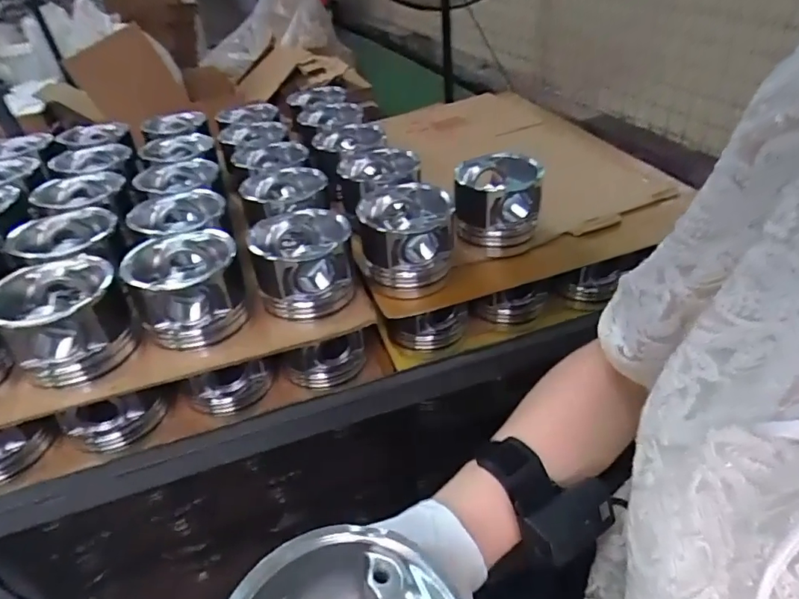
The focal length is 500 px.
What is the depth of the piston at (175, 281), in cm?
56.4
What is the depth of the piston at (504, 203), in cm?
66.9
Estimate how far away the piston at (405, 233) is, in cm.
63.4
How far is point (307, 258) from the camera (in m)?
0.547
